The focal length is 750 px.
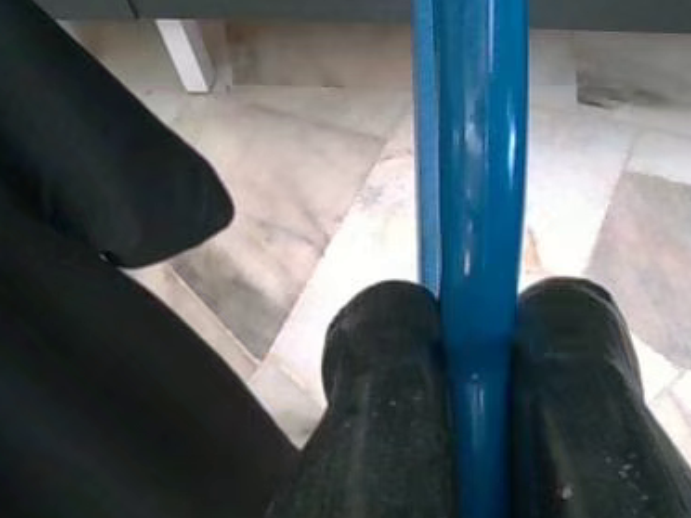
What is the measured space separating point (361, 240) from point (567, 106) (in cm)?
33.0

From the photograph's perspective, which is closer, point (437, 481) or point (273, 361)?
point (437, 481)

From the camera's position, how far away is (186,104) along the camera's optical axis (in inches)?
41.01

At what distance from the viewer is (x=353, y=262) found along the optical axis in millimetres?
887

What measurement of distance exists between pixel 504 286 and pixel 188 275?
853 mm

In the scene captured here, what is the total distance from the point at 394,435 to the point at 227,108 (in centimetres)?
100.2

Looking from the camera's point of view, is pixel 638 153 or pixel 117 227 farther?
pixel 638 153

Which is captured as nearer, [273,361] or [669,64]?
[273,361]

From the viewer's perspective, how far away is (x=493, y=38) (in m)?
0.074

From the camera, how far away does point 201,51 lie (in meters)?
1.011

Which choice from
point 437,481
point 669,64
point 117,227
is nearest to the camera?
point 437,481

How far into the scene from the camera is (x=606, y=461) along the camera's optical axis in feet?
0.200

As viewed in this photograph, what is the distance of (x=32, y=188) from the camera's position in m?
0.332

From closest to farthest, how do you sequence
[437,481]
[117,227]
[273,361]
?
[437,481] → [117,227] → [273,361]

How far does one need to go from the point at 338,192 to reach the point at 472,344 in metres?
0.867

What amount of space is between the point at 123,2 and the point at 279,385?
450mm

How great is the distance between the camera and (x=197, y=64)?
1.000 metres

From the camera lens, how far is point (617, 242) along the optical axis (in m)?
0.855

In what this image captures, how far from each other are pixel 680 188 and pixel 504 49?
0.901 meters

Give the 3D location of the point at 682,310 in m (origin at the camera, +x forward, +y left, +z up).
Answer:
(0.800, -0.375, -0.058)

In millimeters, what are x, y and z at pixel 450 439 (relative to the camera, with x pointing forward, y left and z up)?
(71, -10, -17)

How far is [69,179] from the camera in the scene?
33.5 centimetres

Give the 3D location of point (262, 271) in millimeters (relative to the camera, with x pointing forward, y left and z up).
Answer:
(895, 97, -17)
